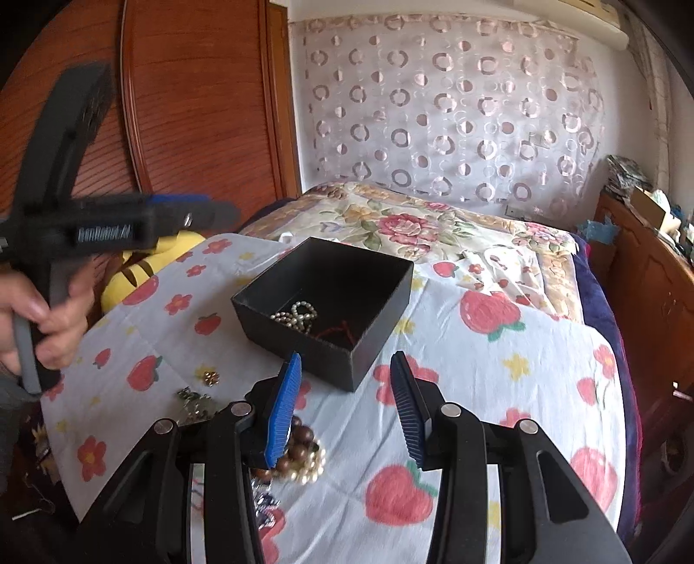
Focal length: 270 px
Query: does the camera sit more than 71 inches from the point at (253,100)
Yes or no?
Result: no
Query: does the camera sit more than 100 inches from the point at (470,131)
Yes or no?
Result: no
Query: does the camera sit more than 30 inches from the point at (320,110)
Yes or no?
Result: yes
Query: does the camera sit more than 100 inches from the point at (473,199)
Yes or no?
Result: no
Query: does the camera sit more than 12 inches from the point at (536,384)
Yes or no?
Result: no
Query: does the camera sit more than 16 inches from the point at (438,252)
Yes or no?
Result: yes
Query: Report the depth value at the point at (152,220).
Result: approx. 3.7 inches
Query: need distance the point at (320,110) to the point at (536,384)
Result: approx. 89.6 inches
